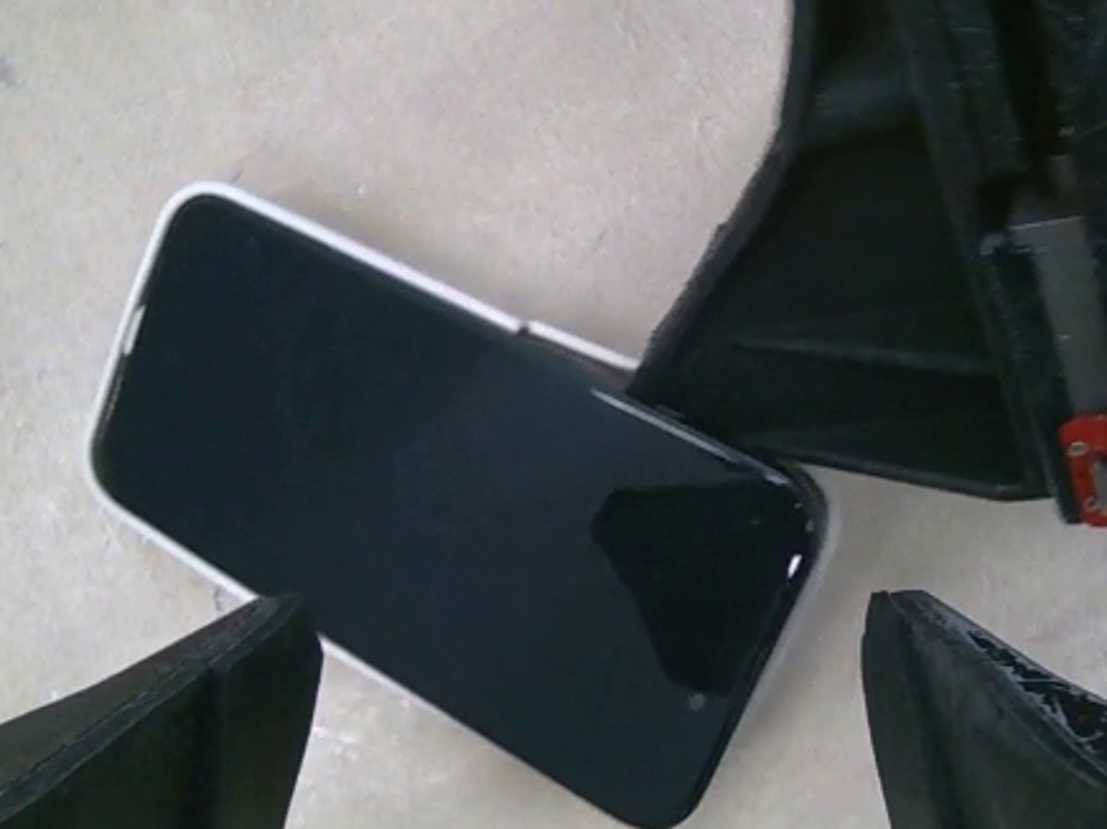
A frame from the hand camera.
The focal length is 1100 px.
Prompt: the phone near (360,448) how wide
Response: 7.4 centimeters

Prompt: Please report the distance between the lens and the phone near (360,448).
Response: 20.9 centimeters

